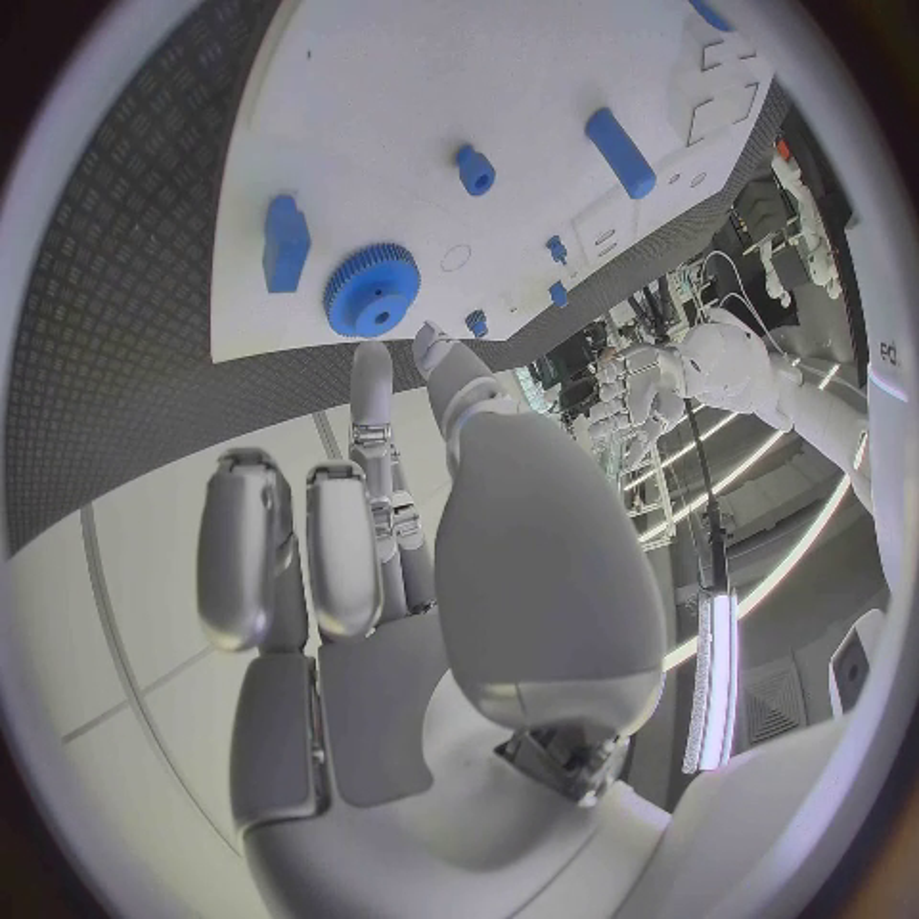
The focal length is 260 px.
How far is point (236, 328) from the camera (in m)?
0.11
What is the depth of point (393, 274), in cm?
12.6
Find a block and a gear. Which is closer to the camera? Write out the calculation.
Block: pixel (290, 238), depth ≈ 6.4 cm
Gear: pixel (368, 288), depth ≈ 12.4 cm
Comparison: 6.4 < 12.4
Answer: block
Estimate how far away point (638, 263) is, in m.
0.33
